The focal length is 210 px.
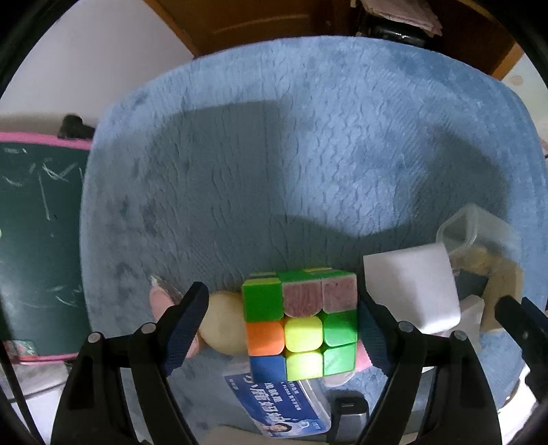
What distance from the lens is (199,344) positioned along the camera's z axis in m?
0.15

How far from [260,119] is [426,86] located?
0.499 feet

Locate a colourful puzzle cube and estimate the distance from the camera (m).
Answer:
(301, 323), 0.084 m

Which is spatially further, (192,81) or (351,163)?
(192,81)

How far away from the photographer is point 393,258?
10.4 centimetres

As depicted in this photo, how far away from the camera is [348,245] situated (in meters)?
0.13

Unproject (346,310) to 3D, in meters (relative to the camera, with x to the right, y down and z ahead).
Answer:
(0.033, 0.037, 0.086)

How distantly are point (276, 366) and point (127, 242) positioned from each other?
186 mm

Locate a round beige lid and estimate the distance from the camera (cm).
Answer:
(224, 323), 13.4 cm

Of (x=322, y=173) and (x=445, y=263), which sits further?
(x=322, y=173)

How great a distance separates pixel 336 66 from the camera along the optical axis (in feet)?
0.44

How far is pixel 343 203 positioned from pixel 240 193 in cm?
7.2

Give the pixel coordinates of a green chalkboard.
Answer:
[38,240]

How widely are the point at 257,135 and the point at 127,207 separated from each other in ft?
0.49

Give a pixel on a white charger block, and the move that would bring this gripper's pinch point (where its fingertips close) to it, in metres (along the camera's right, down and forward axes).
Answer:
(411, 288), offset (0.071, -0.004, -0.041)

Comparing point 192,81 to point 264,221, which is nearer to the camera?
point 264,221

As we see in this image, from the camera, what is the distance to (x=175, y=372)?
0.535ft

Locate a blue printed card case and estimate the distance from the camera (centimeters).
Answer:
[277,407], 10.7 centimeters

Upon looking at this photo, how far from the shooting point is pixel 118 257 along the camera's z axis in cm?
18.2

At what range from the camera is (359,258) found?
130 mm

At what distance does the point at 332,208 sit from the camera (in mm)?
135

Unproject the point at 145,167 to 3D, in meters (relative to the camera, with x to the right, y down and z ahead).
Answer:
(-0.129, -0.061, 0.175)

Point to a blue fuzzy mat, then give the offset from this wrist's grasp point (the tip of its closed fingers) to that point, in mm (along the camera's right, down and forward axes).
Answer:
(308, 154), offset (24, -86, 8)
